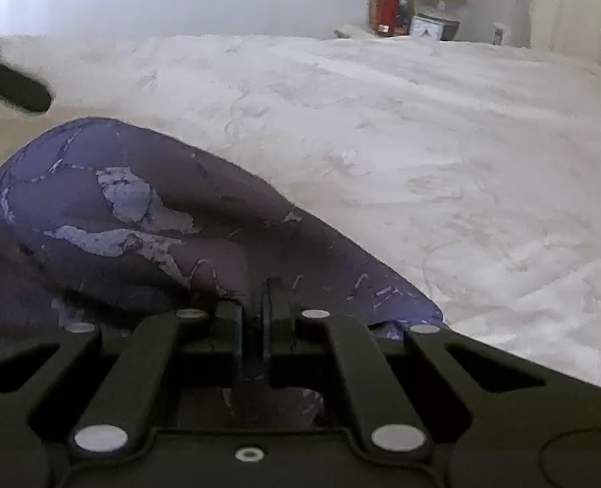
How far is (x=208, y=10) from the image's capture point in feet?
4.748

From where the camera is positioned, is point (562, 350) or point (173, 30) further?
point (173, 30)

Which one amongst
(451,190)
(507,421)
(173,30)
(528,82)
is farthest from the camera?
(173,30)

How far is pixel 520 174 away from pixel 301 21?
1.271 meters

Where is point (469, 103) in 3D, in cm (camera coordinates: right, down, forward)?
(26.1, -20.6, 71.5)

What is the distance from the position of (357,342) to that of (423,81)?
30.16 inches

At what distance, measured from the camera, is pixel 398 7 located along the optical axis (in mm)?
1458

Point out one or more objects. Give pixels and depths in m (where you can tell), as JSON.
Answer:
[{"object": "garment", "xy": [138, 218]}, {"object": "white bedspread", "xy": [483, 150], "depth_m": 0.575}]

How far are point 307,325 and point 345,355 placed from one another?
18 mm

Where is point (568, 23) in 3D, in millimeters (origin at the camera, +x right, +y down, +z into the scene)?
(771, -587, 1173)

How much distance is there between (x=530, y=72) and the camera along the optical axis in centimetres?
88.8

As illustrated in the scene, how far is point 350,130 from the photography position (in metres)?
0.565

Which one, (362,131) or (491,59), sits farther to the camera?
(491,59)

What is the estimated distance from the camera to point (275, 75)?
0.684 meters

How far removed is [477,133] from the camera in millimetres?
615

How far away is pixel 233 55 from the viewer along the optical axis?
0.734 m

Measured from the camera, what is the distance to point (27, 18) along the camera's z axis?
1.234 m

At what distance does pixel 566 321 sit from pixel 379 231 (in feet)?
0.551
